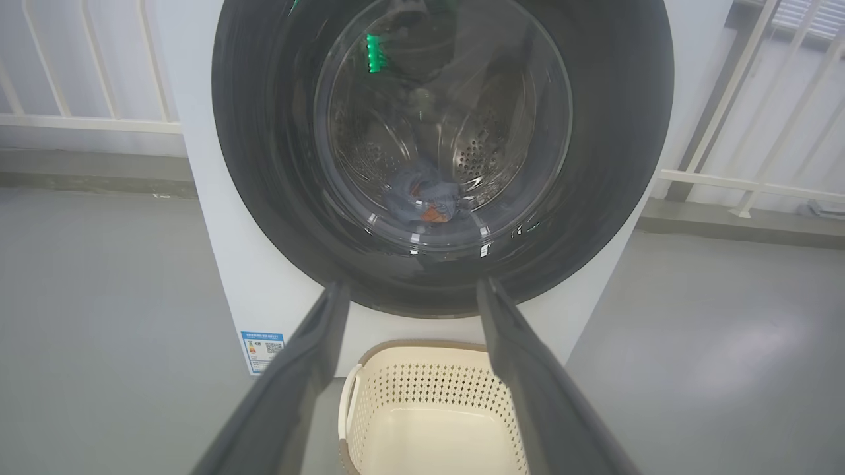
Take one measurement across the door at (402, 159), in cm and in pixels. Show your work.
Actual size ≈ 48.3 cm
Opposite edges: (224, 159), (658, 159)
Apparent size = 658 - 224 = 434 px
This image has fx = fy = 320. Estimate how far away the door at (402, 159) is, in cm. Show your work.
Depth = focal length × actual size / apparent size = 320 × 48.3 / 434 = 35.6 cm
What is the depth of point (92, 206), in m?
1.08
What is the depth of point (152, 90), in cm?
106.1
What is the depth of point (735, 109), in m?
1.30
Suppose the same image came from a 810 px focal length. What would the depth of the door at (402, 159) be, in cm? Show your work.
Depth = focal length × actual size / apparent size = 810 × 48.3 / 434 = 90.1 cm
